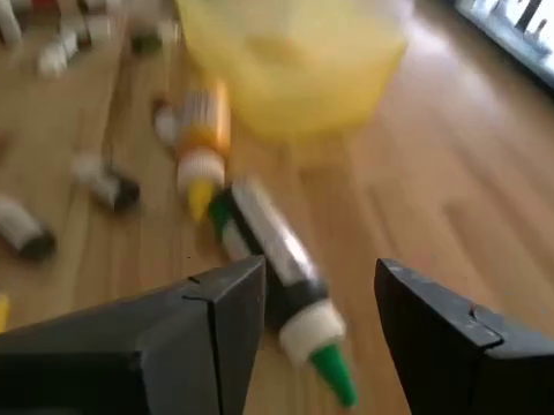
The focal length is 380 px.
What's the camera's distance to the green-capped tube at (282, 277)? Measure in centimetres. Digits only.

16.6

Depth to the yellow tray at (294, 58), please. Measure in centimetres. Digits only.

24.6

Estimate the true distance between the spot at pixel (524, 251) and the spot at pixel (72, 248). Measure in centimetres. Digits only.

27.3

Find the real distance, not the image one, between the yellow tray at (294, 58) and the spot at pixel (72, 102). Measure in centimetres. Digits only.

17.6

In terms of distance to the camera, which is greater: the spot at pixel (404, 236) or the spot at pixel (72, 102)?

spot at pixel (72, 102)

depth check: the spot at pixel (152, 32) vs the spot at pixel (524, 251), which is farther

spot at pixel (152, 32)

